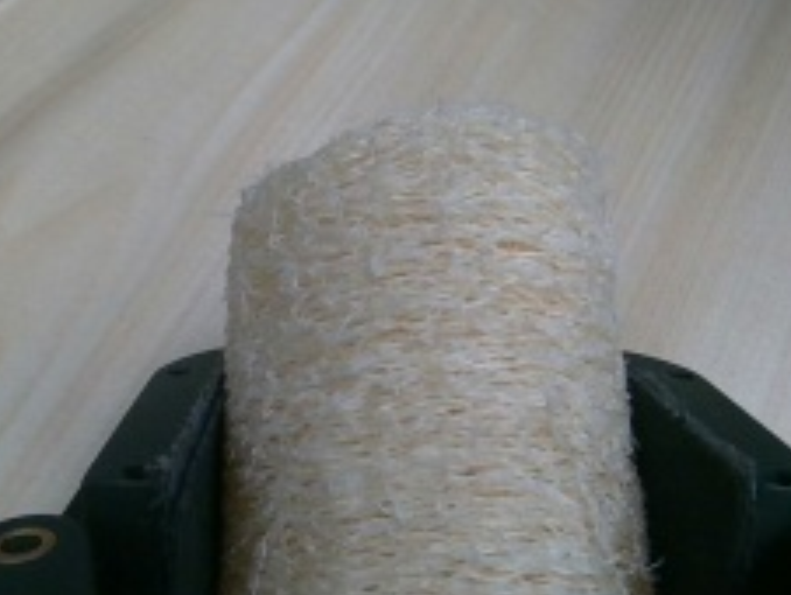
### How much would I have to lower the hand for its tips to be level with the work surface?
Around 2.3 cm.

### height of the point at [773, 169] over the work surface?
Around 0.0 cm.

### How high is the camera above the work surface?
Around 13.0 cm.

